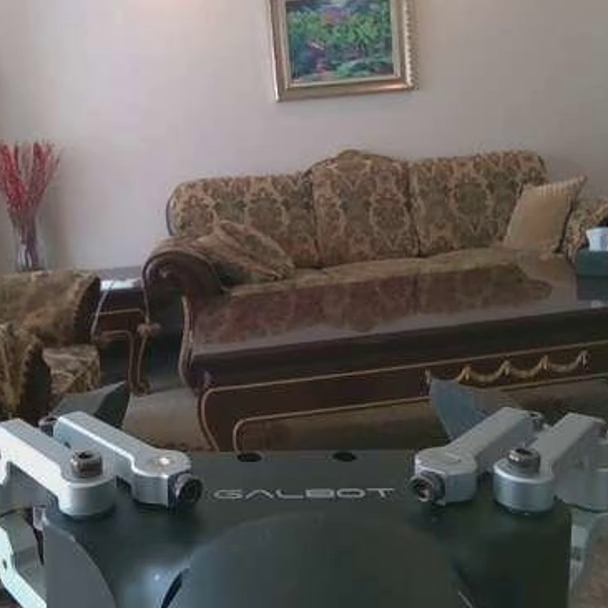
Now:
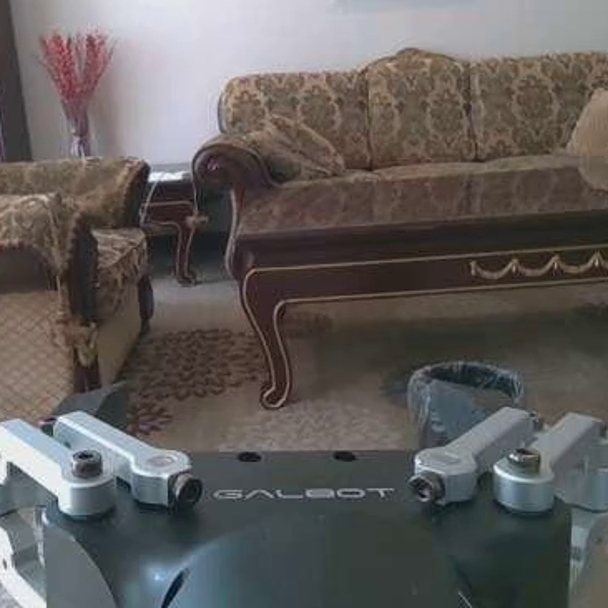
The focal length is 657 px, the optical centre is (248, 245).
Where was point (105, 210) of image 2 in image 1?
[55, 327]
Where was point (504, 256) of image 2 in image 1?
[457, 364]
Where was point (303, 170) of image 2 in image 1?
[253, 273]
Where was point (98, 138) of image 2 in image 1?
[46, 244]
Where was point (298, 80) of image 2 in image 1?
[244, 184]
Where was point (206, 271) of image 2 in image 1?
[159, 378]
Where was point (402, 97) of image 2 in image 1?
[346, 197]
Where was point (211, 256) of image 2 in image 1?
[164, 362]
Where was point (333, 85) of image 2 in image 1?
[278, 188]
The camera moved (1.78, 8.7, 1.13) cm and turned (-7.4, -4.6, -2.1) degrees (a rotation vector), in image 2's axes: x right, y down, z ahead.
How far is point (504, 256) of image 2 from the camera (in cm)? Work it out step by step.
Match in image 1: (457, 364)
Lens distortion: small
Without the rotation = (457, 364) rotated by (7.4, 4.6, 2.1) degrees = (510, 289)
Parallax in y = 289 - 256 = 33 px
Pixels from centre = 289 - 245 = 44 px
Depth = (focal length × move down - pixels from centre × move ahead) / parallax = (657 × 8.7 - 44 × 1.13) / 33 = (5715.9 - 49.72) / 33 = 5666.18 / 33 = 171.7 cm
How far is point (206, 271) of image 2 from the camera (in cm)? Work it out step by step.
Match in image 1: (159, 378)
Lens distortion: small
Without the rotation = (159, 378) rotated by (7.4, 4.6, 2.1) degrees = (210, 288)
Parallax in y = 288 - 271 = 17 px
Pixels from centre = 288 - 245 = 43 px
Depth = (focal length × move down - pixels from centre × move ahead) / parallax = (657 × 8.7 - 43 × 1.13) / 17 = (5715.9 - 48.59) / 17 = 5667.31 / 17 = 333.4 cm
